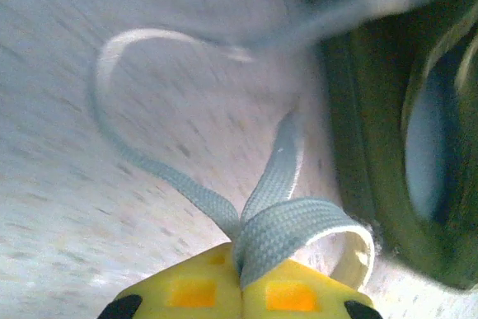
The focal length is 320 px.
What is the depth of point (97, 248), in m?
0.143
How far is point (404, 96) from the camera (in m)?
0.143
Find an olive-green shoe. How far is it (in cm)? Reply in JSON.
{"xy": [414, 77], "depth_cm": 13.8}
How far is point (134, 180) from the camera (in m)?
0.145
